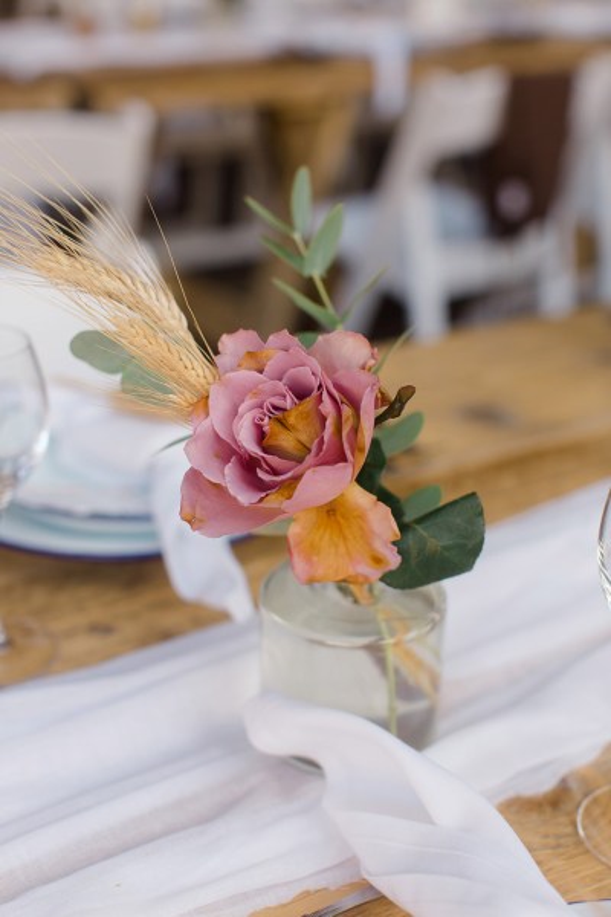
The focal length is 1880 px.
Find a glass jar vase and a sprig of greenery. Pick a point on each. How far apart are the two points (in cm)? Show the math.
Glass jar vase: pixel (356, 650), depth ≈ 77.8 cm
Sprig of greenery: pixel (420, 509), depth ≈ 77.3 cm
Gap across the image ≈ 6.4 cm
Depth gap = 77.8 - 77.3 = 0.5 cm
Distance = sqrt(gap across the image^2 + depth gap^2) = sqrt(6.4^2 + 0.5^2) = 6.4 cm
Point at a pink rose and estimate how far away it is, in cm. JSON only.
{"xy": [284, 437], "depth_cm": 69.1}
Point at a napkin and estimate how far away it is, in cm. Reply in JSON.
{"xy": [147, 488], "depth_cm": 98.9}
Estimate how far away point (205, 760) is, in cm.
80.3
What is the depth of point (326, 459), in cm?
68.6
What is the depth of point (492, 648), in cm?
87.9
